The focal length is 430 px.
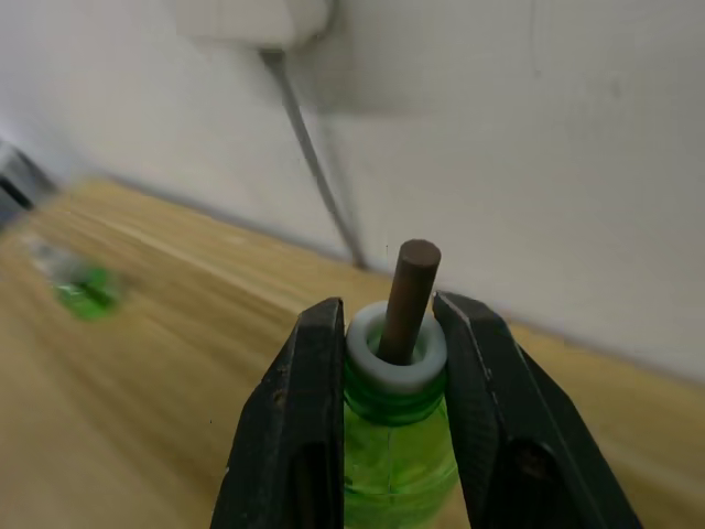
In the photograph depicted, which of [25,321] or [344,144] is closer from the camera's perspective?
[344,144]

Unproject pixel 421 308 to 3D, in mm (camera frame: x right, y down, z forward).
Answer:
(12, 8, 76)

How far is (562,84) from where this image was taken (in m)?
0.159

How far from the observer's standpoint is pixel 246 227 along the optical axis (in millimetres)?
441

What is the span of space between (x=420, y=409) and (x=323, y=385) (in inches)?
0.98

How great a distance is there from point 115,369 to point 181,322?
64 millimetres

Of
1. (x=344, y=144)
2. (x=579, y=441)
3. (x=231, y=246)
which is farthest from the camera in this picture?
(x=231, y=246)

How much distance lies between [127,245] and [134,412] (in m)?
0.222

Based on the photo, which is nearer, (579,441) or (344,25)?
(579,441)

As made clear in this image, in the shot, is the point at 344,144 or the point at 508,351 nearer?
the point at 508,351

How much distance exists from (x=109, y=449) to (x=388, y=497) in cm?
28.9

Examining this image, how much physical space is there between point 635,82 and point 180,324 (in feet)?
1.145

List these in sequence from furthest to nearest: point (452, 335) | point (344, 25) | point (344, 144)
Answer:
1. point (344, 144)
2. point (344, 25)
3. point (452, 335)

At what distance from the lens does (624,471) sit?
21.3 cm

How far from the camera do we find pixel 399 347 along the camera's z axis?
0.270ft

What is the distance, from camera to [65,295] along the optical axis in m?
0.359

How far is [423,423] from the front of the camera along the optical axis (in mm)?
87

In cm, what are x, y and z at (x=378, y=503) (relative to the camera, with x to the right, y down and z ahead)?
(0.6, 5.2, 9.4)

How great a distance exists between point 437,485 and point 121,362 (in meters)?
0.338

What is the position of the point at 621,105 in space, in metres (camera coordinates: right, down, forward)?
(0.097, -0.057, 0.152)

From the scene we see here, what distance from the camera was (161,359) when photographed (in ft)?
1.138

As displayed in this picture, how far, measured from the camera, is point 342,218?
328 mm

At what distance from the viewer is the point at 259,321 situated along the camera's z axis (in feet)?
1.129
